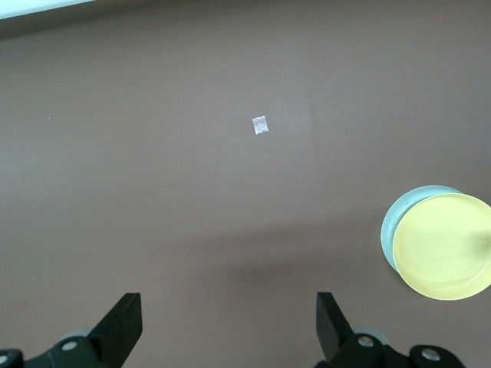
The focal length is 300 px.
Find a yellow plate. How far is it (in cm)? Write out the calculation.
Location: (442, 238)
Edges: (441, 195), (441, 299)
Apparent size = 299 - 195 = 104 px
Physical size ≈ 17.7 cm
Depth = focal length · physical size / apparent size = 300 · 17.7 / 104 = 51.1 cm
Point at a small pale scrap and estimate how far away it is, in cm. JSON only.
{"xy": [259, 122], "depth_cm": 54.3}
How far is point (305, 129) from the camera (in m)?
0.54
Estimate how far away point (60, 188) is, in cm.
59.1
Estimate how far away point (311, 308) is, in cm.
56.2
